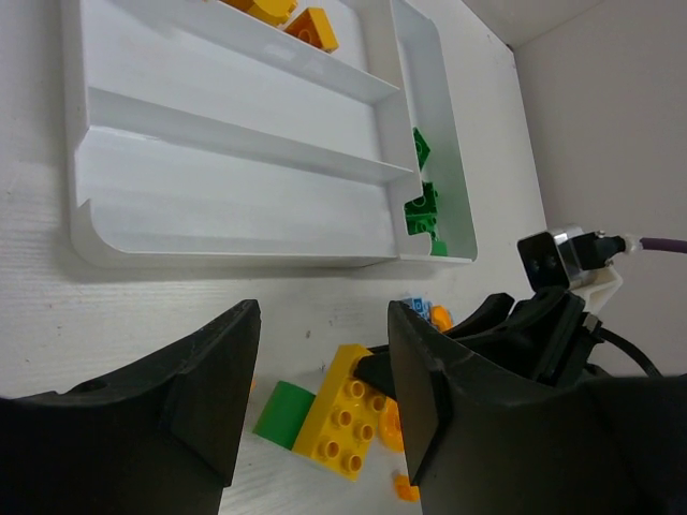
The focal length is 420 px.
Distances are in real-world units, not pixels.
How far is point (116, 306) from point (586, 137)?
2.568ft

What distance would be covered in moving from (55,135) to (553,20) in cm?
84.3

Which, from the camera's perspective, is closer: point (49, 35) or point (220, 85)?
point (49, 35)

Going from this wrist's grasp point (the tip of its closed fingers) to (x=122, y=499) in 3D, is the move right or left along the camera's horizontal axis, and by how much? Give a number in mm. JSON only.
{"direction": "left", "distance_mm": 28}

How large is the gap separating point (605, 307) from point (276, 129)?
2.107ft

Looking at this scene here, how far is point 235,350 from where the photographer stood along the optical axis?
4.52 inches

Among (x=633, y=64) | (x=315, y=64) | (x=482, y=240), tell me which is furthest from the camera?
(x=633, y=64)

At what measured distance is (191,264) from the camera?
0.236 meters

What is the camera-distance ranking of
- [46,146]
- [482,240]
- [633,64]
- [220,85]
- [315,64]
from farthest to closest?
[633,64] > [482,240] > [315,64] > [220,85] > [46,146]

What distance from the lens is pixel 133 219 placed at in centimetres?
22.5

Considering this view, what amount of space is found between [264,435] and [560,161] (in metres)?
0.738

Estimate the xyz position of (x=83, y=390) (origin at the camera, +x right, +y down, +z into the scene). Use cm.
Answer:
(-4.5, 2.2, 7.2)

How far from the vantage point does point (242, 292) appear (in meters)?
0.267

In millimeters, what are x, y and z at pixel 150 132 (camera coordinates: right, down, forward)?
(-111, -74, 237)

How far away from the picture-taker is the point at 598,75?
719 millimetres

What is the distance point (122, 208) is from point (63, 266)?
4.1cm

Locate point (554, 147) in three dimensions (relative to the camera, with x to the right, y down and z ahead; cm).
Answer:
(38.2, -21.2, 76.2)

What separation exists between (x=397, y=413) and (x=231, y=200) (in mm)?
210

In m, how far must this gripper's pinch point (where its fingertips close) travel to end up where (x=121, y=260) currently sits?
0.115

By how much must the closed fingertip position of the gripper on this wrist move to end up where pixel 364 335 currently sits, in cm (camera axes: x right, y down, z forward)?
(2.1, 4.2, 19.1)

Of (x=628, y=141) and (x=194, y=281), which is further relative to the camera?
(x=628, y=141)

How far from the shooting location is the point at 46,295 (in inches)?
7.56

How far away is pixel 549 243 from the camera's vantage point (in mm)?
272

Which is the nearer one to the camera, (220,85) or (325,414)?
(325,414)

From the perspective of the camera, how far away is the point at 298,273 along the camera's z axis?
0.303 meters

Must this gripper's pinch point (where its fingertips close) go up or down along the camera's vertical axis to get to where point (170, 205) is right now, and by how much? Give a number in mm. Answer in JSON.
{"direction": "up", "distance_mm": 50}

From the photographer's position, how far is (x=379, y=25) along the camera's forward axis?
39.9cm
